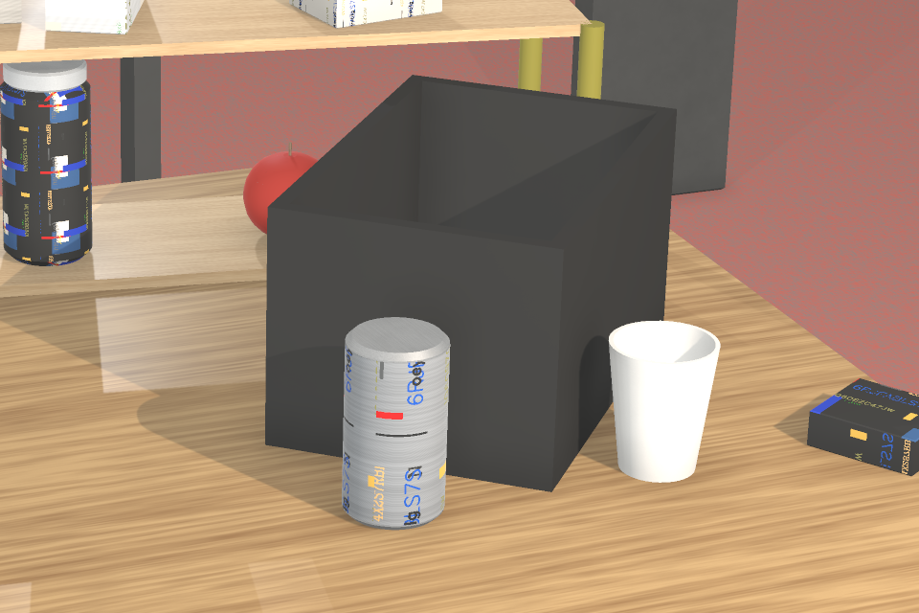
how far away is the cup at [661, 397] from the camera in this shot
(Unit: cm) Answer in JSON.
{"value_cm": 203}

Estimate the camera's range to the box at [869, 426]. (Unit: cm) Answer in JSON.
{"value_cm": 209}

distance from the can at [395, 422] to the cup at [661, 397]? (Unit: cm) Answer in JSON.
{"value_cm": 19}

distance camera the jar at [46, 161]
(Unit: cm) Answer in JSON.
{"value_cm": 232}

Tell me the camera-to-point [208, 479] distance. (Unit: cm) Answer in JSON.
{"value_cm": 205}

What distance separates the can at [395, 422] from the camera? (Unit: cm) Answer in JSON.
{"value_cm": 195}

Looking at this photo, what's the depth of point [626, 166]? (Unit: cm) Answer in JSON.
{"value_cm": 213}

